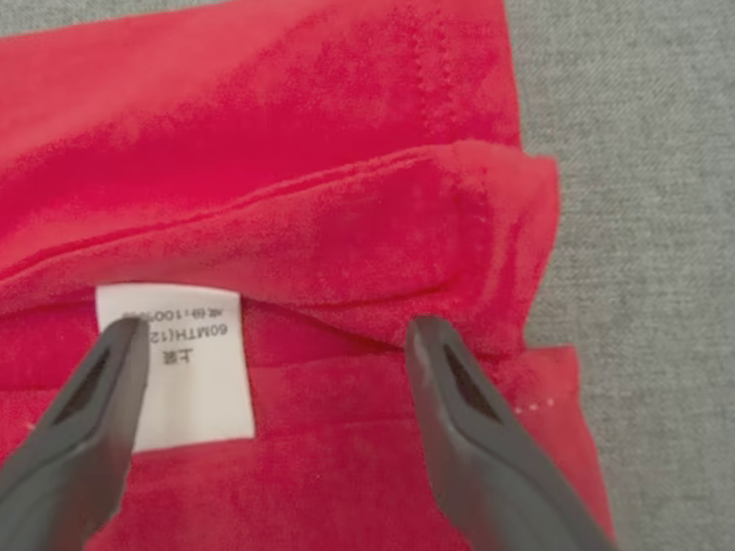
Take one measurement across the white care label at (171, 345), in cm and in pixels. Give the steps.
Real span ≈ 2.8 cm
Opposite edges: (165, 284), (183, 444)
Apparent span = √((183 − 165)² + (444 − 284)²) = 161 px
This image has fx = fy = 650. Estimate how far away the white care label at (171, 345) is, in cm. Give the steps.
Distance = focal length × real span / apparent span = 650 × 2.8 / 161 = 11.3 cm
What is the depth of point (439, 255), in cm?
10.7
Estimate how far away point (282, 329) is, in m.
0.117
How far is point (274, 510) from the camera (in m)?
0.111
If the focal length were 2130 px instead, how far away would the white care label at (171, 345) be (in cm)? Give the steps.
Distance = focal length × real span / apparent span = 2130 × 2.8 / 161 = 37.0 cm
